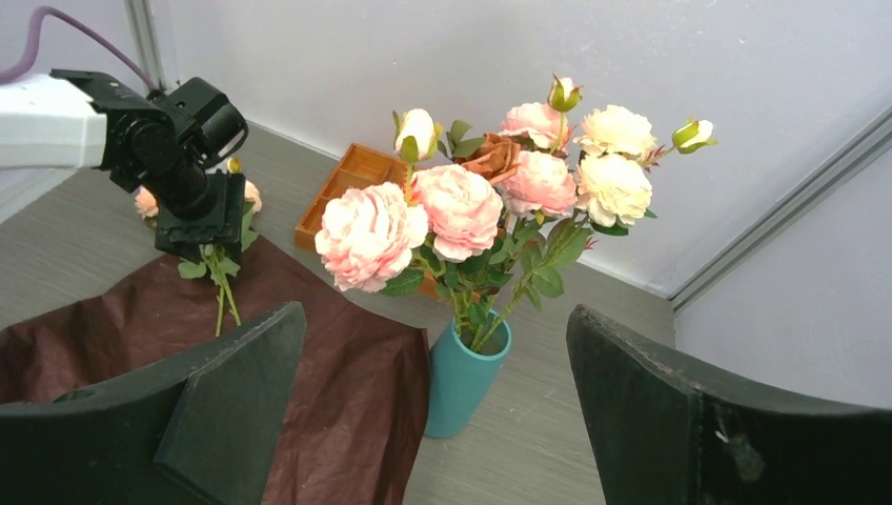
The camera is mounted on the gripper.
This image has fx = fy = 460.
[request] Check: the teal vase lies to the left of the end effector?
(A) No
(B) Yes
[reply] (A) No
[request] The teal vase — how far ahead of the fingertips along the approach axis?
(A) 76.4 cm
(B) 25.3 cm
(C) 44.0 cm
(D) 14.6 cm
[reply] (D) 14.6 cm
